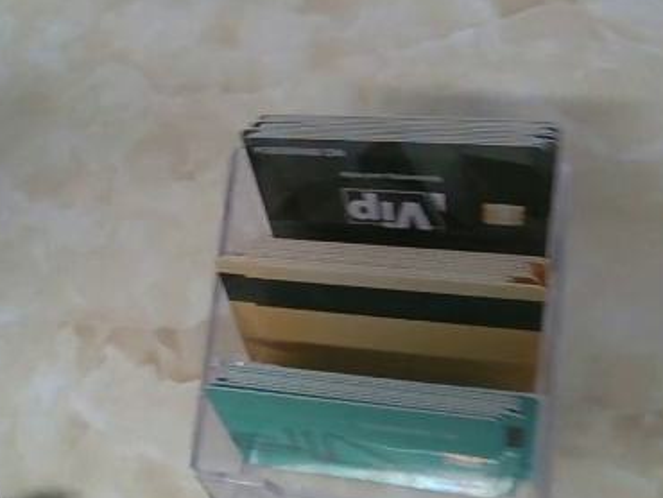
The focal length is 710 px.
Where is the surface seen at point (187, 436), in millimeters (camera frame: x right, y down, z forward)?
(-53, 69, 260)

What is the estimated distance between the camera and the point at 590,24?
0.930 feet

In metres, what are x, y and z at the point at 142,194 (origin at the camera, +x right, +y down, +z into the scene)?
(-0.081, -0.023, 0.303)

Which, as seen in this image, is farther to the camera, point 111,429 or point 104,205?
point 104,205

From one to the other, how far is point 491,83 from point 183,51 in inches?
5.54

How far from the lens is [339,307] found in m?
0.207

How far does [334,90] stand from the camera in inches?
11.79

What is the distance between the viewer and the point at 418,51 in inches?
11.70

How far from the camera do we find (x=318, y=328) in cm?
21.6

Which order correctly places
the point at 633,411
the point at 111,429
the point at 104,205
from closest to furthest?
the point at 633,411, the point at 111,429, the point at 104,205

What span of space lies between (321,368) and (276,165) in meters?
0.068

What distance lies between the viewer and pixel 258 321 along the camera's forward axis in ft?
0.727

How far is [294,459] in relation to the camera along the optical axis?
233mm

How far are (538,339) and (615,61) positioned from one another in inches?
5.40

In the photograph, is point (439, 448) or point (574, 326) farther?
point (574, 326)

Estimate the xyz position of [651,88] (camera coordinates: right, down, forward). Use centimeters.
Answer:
(12.3, -6.2, 26.8)

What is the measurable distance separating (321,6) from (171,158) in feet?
0.314

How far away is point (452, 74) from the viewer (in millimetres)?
290

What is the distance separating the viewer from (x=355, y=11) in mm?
311

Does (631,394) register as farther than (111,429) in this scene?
No

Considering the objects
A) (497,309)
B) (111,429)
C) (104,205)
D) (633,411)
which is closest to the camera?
(497,309)

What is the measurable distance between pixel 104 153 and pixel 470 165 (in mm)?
185

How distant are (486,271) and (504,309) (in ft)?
0.041
